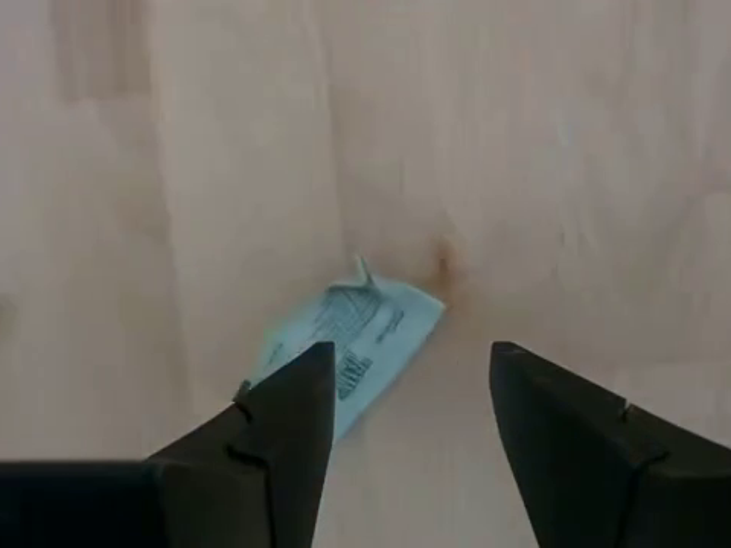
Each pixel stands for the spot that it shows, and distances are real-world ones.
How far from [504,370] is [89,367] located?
4.67 inches

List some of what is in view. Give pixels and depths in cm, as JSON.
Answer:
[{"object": "crumpled sachet", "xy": [347, 338], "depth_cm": 13.8}]

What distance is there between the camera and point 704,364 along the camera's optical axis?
0.435ft

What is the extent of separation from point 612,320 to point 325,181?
0.289 ft

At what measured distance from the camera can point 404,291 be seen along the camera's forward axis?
137mm

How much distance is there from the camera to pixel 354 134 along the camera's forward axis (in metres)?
0.138

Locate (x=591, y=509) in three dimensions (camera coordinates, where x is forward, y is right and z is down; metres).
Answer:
(0.068, 0.031, 0.033)

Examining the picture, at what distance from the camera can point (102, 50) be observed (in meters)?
0.142

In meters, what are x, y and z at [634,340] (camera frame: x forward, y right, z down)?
(0.134, 0.074, 0.018)

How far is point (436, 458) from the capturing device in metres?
0.137

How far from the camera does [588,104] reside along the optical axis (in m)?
0.134

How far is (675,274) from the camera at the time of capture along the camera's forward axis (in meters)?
0.133

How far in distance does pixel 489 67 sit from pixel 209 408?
0.124 metres

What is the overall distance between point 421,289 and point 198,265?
64 millimetres

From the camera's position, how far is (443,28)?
0.136m
